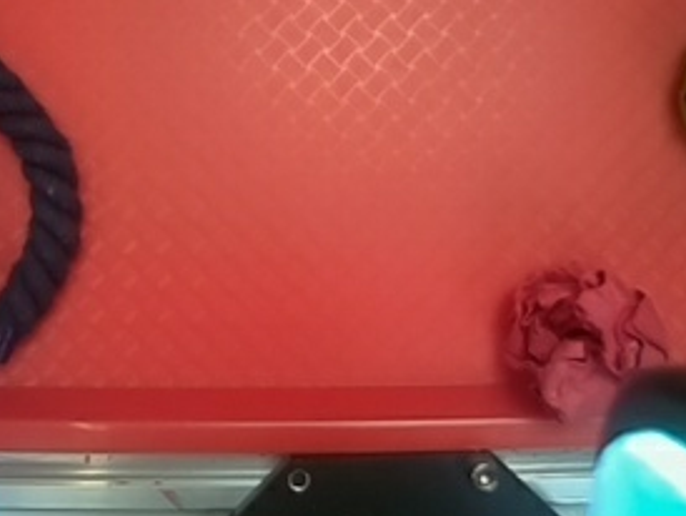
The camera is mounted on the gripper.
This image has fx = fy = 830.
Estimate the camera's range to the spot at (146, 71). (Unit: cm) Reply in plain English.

The image puts the spot at (146, 71) at a depth of 27.6 centimetres.

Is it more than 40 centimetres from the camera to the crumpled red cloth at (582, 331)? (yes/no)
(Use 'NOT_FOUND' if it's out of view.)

No.

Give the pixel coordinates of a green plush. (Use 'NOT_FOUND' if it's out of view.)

NOT_FOUND

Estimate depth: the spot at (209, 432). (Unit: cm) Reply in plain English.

Relative to the camera, the spot at (209, 432) sits at a depth of 27.2 centimetres.

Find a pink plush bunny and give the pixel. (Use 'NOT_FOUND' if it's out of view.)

NOT_FOUND

